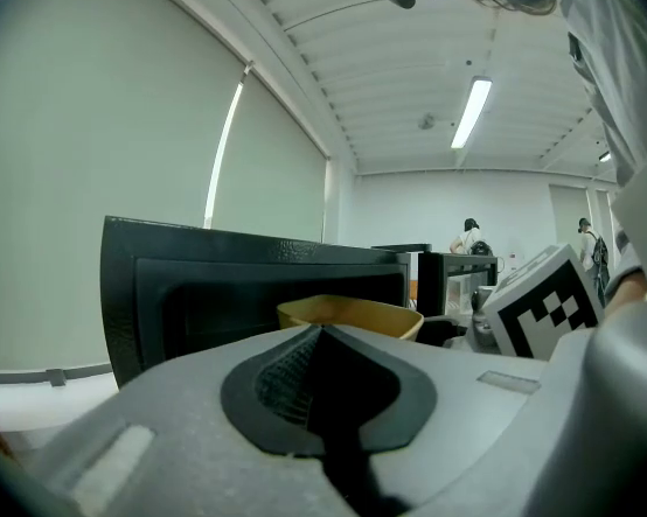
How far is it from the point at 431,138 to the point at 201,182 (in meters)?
3.138

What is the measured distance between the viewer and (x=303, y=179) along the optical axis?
194.3 centimetres

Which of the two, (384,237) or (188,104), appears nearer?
(188,104)

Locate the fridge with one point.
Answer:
[234,283]

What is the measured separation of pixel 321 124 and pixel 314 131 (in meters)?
0.127

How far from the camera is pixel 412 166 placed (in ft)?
9.429

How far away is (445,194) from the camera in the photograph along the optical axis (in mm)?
2813

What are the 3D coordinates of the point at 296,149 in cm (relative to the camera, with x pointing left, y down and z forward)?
(30.5, -122.2, 175.3)

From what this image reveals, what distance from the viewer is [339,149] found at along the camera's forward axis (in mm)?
2414

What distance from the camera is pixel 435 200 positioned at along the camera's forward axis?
9.472ft

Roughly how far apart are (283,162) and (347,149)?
1.609 metres

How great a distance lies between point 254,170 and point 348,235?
2.065 meters

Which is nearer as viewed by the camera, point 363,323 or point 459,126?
point 363,323

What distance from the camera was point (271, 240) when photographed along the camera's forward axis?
4.86 inches

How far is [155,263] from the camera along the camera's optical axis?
2.83 inches

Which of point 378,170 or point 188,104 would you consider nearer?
point 188,104

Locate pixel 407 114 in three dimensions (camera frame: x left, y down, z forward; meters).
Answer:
(-1.145, -1.894, 1.800)

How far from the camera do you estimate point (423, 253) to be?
278 millimetres
